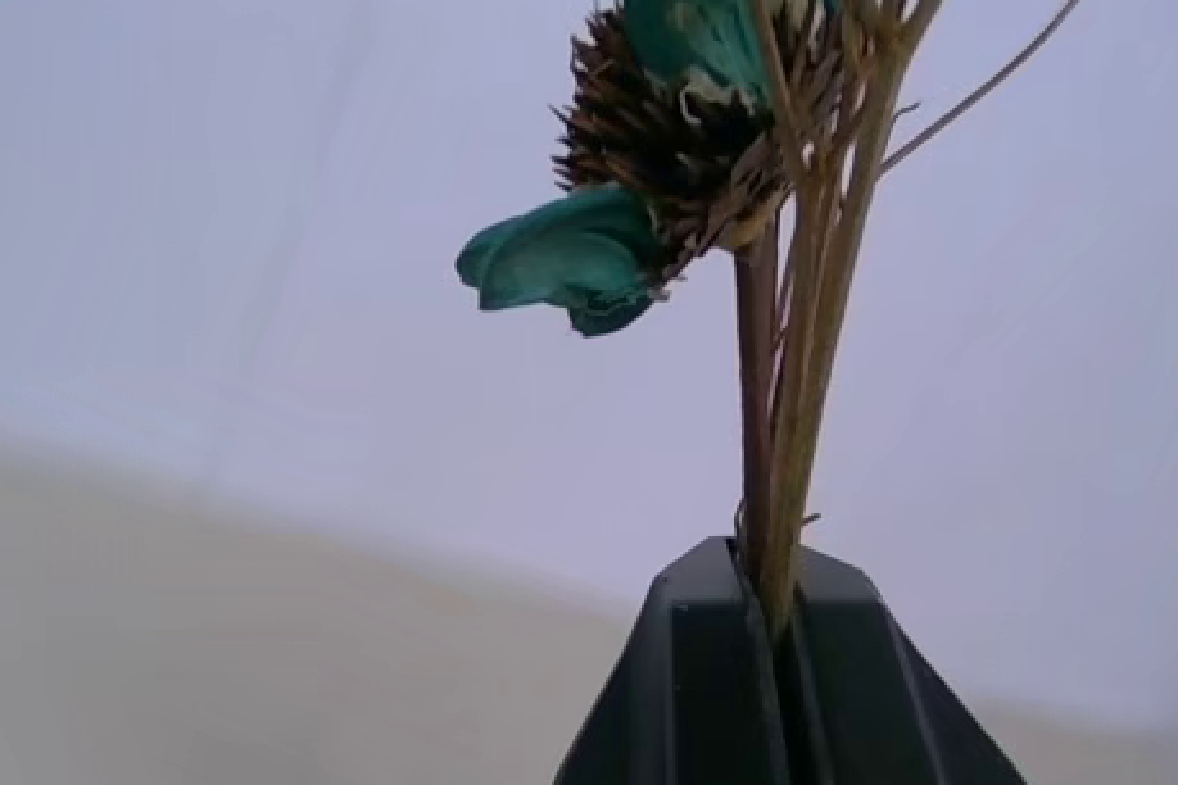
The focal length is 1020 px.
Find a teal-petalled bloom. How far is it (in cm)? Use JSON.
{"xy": [581, 255], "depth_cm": 9.9}
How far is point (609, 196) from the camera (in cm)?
9.8
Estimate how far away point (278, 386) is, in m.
0.53
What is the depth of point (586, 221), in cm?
9.8
